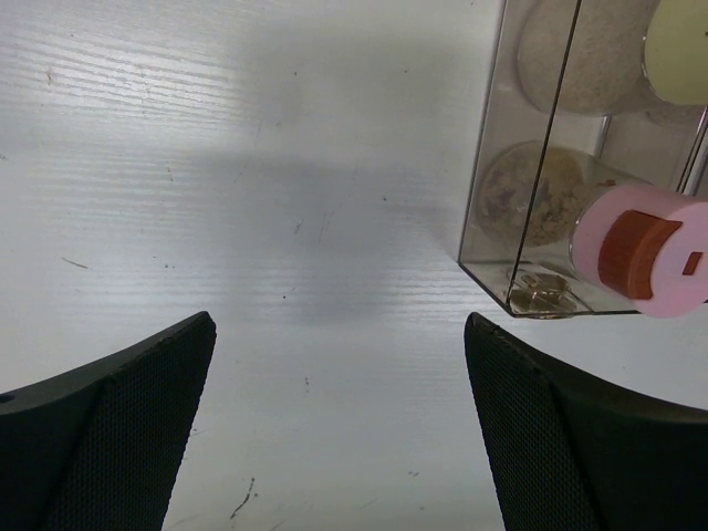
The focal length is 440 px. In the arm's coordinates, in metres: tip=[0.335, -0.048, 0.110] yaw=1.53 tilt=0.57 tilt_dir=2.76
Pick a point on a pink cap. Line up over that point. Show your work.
Pink cap: pixel (639, 240)
Spot straight below the gripper: (306, 240)
Gap right in the picture ≈ 0.106 m
Gap up in the picture ≈ 0.025 m
Picture right, in the arm's axes = (cos(yaw), sin(yaw)) = (cos(1.53), sin(1.53)) = (0.041, 0.999)
Picture up, in the arm's axes = (-sin(yaw), cos(yaw)) = (-0.999, 0.041)
Move = gap right · picture right + gap up · picture up = 0.106 · (0.041, 0.999) + 0.025 · (-0.999, 0.041) = (-0.021, 0.107) m
New position = tip + move = (0.335, -0.048) + (-0.021, 0.107) = (0.314, 0.059) m
Length of the move = √((-0.021)² + 0.107²) = 0.109 m
Lined up before moving (within 0.02 m)? 0.109 ≥ 0.02, so no
